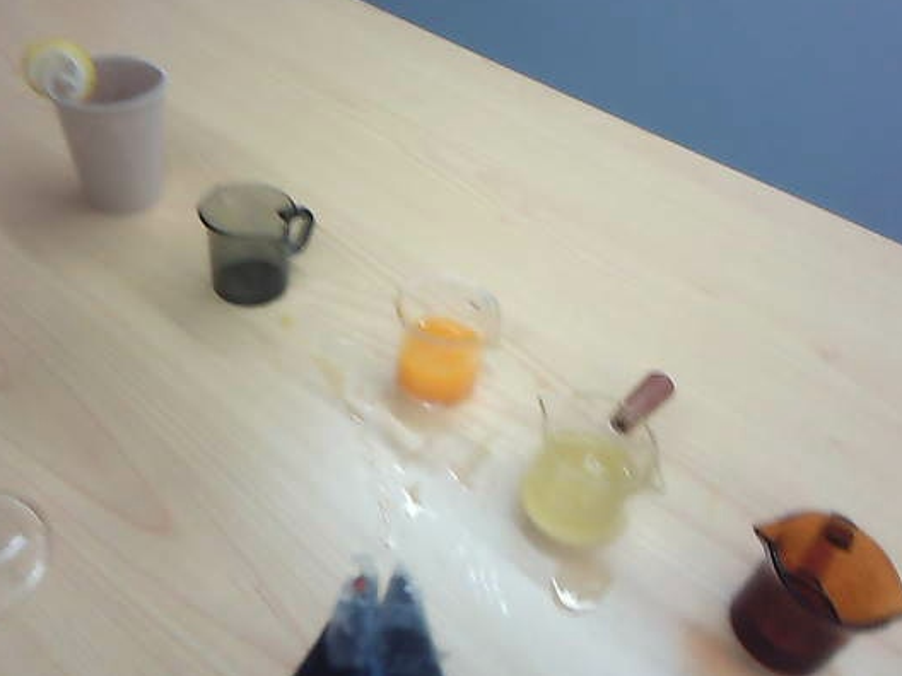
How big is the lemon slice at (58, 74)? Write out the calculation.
Physical size ≈ 3.9 cm
Endpoints: (58, 40), (58, 98)
Apparent size = 98 − 40 = 58 px
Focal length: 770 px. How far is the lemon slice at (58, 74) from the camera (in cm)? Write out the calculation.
Depth = focal length × physical size ÷ apparent size = 770 × 3.9 ÷ 58 = 51.8 cm
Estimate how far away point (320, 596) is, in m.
0.370
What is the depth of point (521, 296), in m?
0.556
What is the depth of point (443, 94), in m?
0.768
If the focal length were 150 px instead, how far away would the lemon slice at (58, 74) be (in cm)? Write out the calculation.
Depth = focal length × physical size ÷ apparent size = 150 × 3.9 ÷ 58 = 10.1 cm
